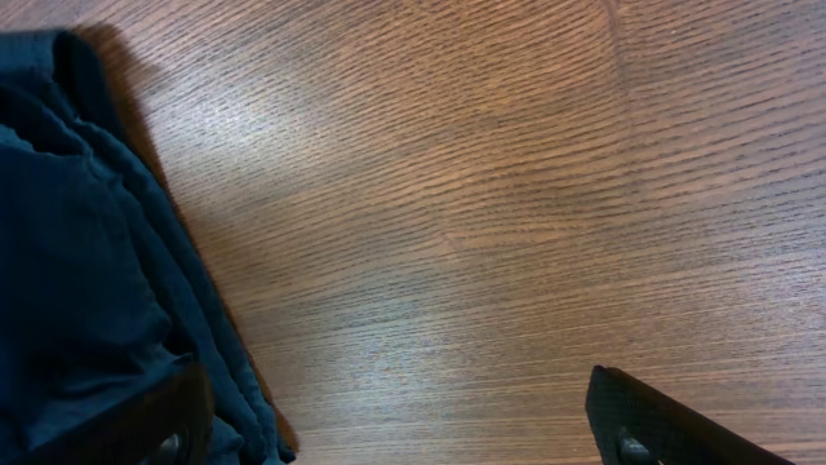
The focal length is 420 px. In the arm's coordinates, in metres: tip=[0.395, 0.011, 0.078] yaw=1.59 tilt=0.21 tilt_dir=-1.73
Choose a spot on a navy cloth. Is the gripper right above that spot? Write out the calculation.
Navy cloth: pixel (112, 317)
Spot straight below the gripper: (453, 235)
Gap right in the image ~ -0.172 m
Gap up in the image ~ -0.054 m
Image right, in the arm's axes = (cos(yaw), sin(yaw)) = (cos(1.59), sin(1.59)) = (-0.019, 1.000)
Image up, in the arm's axes = (-sin(yaw), cos(yaw)) = (-1.000, -0.019)
Move = gap right * image right + gap up * image up = -0.172 * (-0.019, 1.000) + (-0.054) * (-1.000, -0.019) = (0.057, -0.171) m
Target = tip + move = (0.395, 0.011) + (0.057, -0.171) = (0.452, -0.160) m
Length of the move = sqrt(0.057**2 + (-0.171)**2) = 0.180 m
Lined up (within 0.02 m)? 0.180 >= 0.02, so no
